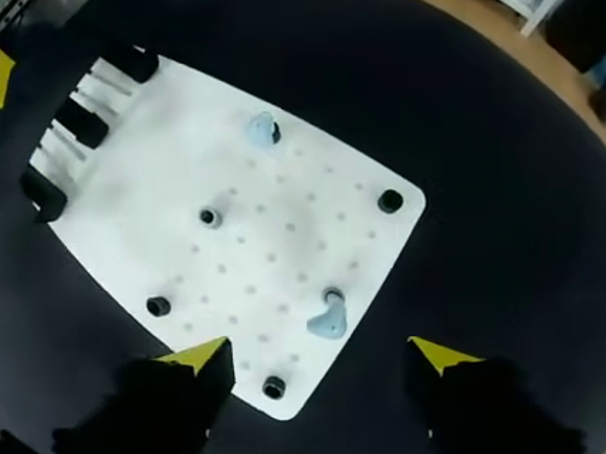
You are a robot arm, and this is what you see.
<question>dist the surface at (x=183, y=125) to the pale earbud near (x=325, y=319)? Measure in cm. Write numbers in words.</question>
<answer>fifteen centimetres</answer>
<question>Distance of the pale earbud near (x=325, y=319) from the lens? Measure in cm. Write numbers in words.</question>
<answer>thirteen centimetres</answer>
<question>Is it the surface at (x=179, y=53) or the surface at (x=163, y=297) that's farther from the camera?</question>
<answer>the surface at (x=179, y=53)</answer>
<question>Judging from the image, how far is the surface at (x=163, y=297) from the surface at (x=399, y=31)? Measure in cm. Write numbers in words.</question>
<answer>twenty-six centimetres</answer>
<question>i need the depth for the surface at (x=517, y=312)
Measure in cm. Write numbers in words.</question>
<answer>sixteen centimetres</answer>
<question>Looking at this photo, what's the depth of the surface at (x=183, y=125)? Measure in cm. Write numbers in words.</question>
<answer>eighteen centimetres</answer>
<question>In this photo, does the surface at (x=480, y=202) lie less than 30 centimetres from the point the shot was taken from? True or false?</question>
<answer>true</answer>
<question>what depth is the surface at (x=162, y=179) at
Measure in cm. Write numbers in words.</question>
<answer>eighteen centimetres</answer>
